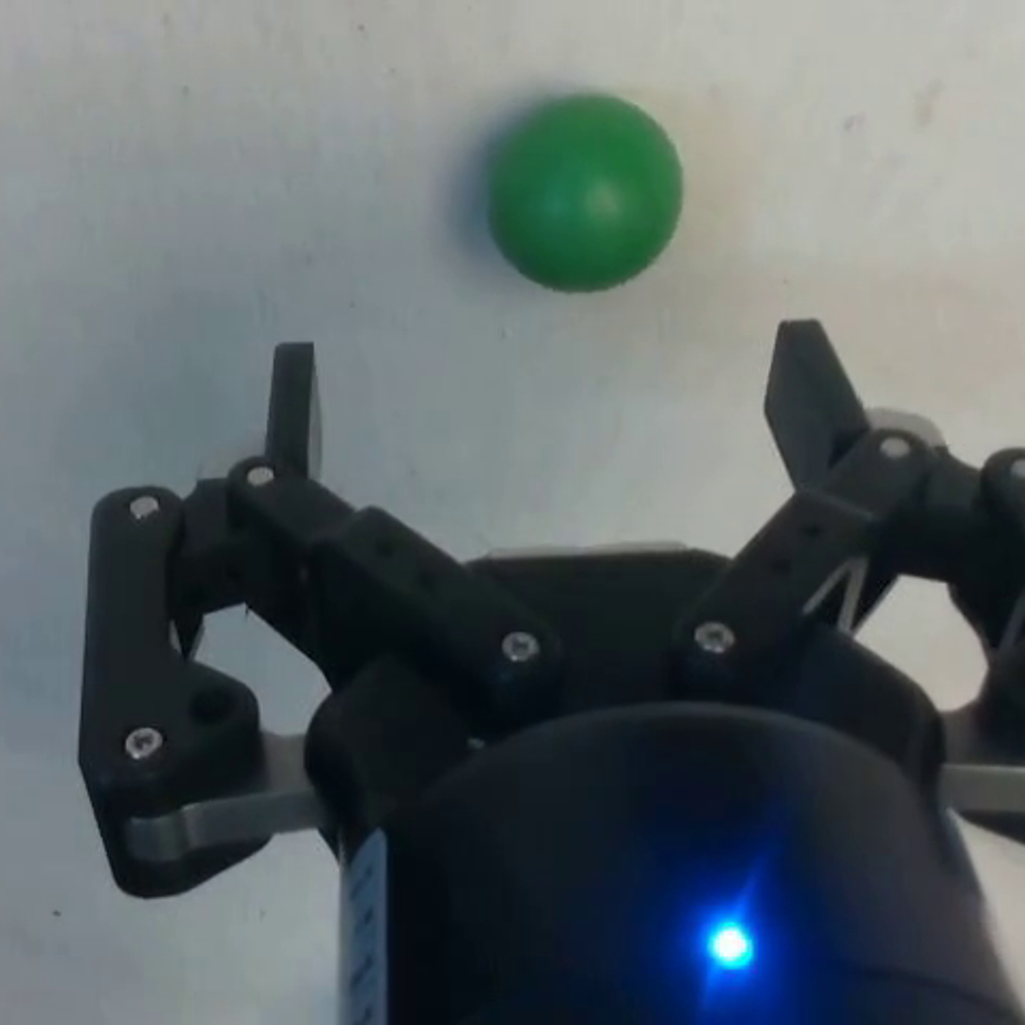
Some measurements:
(1) Check whether the width of the green ball is under 2cm.
(A) No
(B) Yes
Solution: (A)
